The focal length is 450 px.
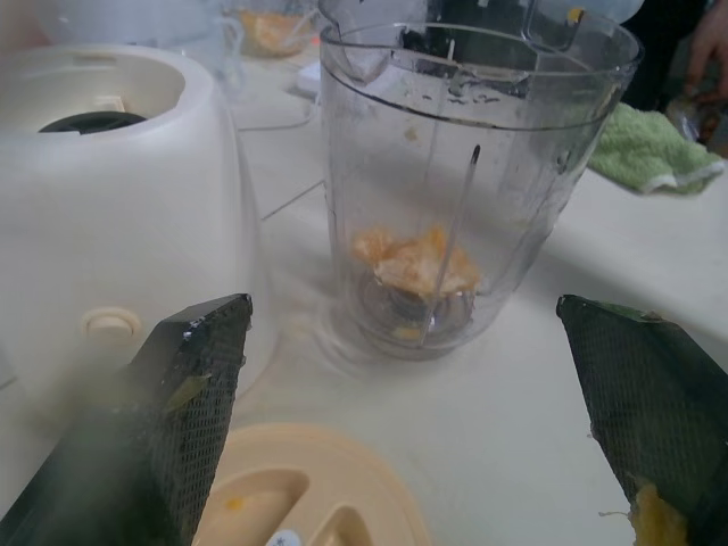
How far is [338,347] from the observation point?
26.8cm

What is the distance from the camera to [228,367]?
8.4 centimetres

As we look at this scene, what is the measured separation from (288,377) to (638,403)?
0.662 feet

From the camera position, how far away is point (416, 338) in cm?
24.1

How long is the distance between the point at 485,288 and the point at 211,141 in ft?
0.468

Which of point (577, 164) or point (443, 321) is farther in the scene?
point (443, 321)

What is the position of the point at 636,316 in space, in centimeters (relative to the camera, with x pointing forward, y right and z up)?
(7.7, 4.9, -0.8)

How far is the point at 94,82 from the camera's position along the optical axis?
0.194 m

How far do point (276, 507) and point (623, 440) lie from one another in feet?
0.493

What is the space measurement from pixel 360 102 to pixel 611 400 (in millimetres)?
120

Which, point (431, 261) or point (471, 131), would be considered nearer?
point (471, 131)

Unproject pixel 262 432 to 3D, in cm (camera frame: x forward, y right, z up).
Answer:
(20.2, -4.5, -7.3)

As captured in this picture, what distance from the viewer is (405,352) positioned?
0.253m

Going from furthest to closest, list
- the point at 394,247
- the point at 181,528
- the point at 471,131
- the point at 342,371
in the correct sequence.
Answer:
the point at 342,371, the point at 394,247, the point at 471,131, the point at 181,528

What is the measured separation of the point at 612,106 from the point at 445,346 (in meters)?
0.147

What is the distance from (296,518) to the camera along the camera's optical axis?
0.171 meters

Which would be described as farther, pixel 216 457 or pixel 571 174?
pixel 571 174

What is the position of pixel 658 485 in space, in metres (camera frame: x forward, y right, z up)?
(0.067, 0.045, -0.033)

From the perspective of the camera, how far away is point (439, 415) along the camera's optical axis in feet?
0.782

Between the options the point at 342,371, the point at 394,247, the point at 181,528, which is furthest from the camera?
the point at 342,371

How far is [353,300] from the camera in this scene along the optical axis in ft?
0.791

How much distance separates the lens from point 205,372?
0.072 meters

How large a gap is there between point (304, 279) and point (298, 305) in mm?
24
